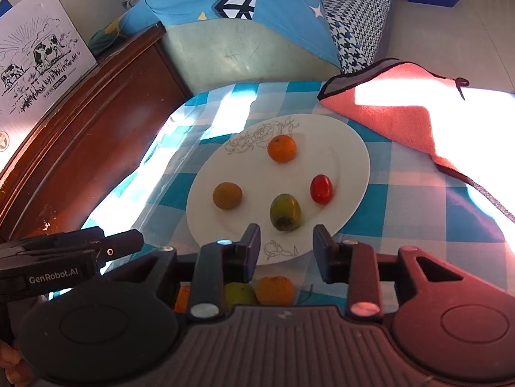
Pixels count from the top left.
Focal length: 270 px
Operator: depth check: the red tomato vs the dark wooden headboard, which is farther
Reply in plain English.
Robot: Farther: the dark wooden headboard
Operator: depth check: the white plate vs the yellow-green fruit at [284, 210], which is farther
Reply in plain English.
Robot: Farther: the white plate
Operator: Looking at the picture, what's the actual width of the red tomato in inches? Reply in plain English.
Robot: Approximately 0.8 in.
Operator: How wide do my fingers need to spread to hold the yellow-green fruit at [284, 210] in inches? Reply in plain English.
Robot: Around 1.1 in, I'd say.
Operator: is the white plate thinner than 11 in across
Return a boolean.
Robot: True
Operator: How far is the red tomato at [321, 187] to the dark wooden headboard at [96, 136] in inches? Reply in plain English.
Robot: They're about 14.2 in apart.
